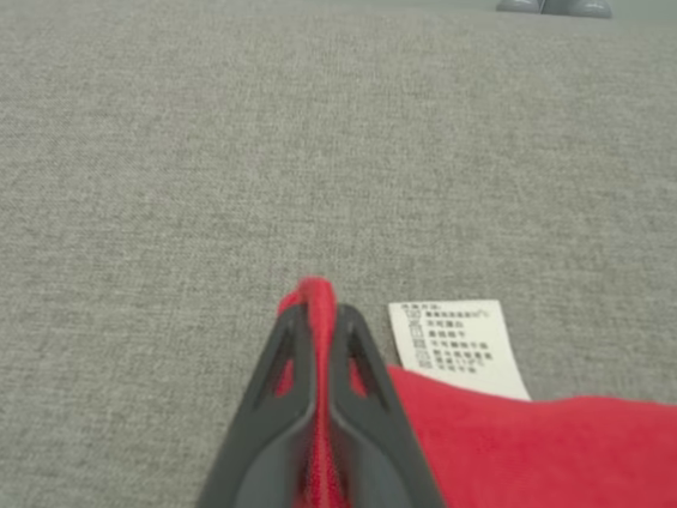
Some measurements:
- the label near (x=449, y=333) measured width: 25 mm
